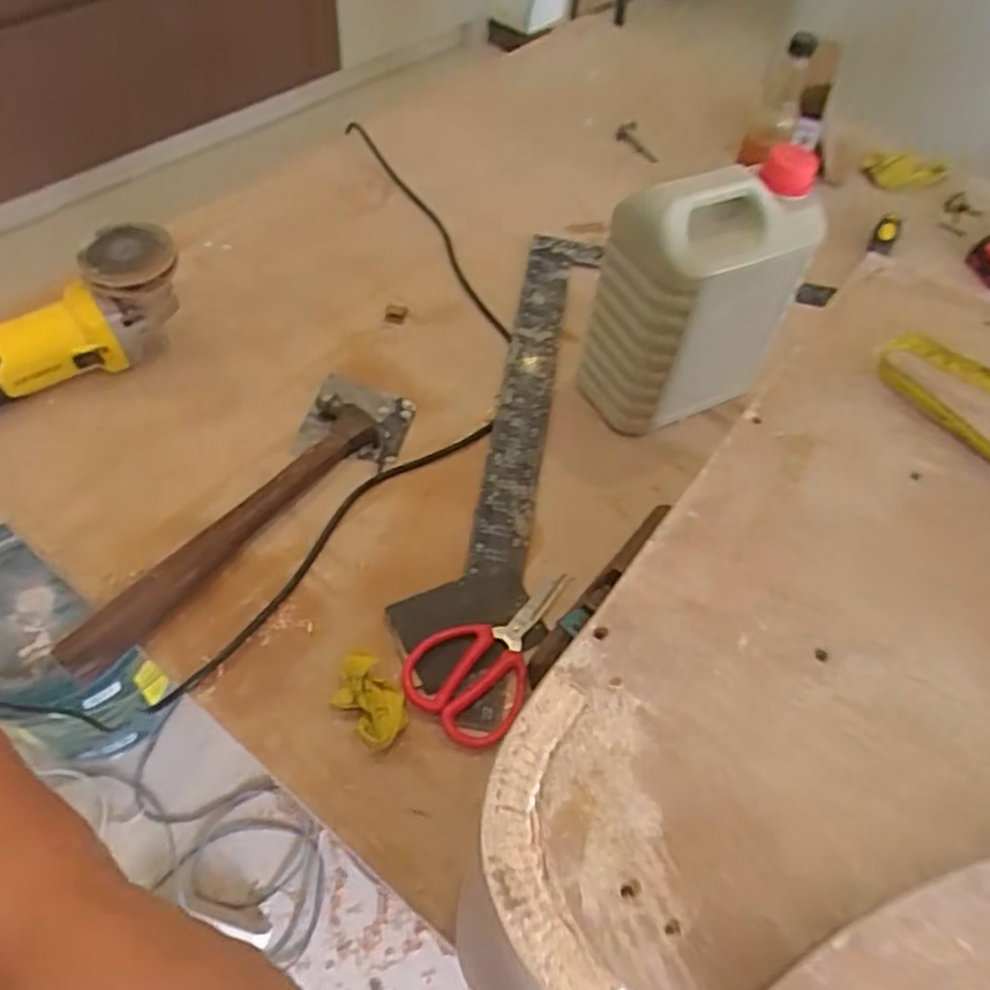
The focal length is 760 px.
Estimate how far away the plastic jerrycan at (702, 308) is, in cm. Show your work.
Opposite edges: (786, 144), (639, 435)
Actual size across the line of sight ≈ 29.2 cm
Size in the image = √((786 − 639)² + (435 − 144)²) = 326 px
Distance from the camera = focal length × actual size / size in the image = 760 × 29.2 / 326 = 68.1 cm
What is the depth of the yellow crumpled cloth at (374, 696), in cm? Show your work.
Opposite edges: (343, 662), (402, 731)
Actual size across the line of sight ≈ 6.6 cm
Size in the image = √((402 − 343)² + (731 − 662)²) = 91 px
Distance from the camera = focal length × actual size / size in the image = 760 × 6.6 / 91 = 55.1 cm
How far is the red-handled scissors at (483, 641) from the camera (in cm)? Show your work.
Opposite edges: (403, 662), (562, 589)
Actual size across the line of sight ≈ 13.7 cm
Size in the image = √((562 − 403)² + (662 − 589)²) = 175 px
Distance from the camera = focal length × actual size / size in the image = 760 × 13.7 / 175 = 59.5 cm
